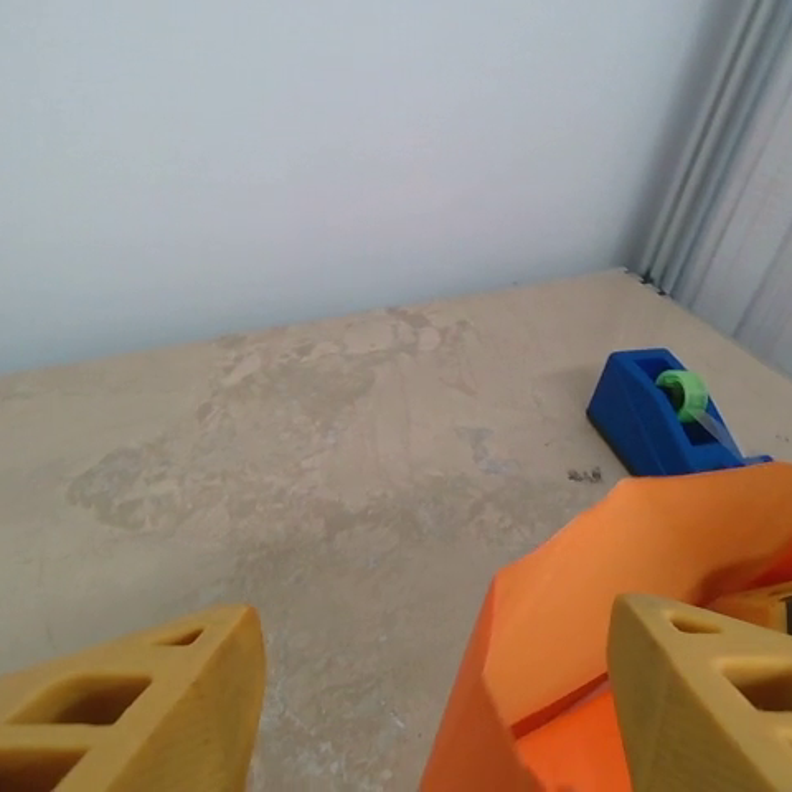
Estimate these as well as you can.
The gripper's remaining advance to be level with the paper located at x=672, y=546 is 8 centimeters.
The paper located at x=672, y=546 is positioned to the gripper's right.
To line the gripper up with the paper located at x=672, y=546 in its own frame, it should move 7 centimeters right and 6 centimeters down.
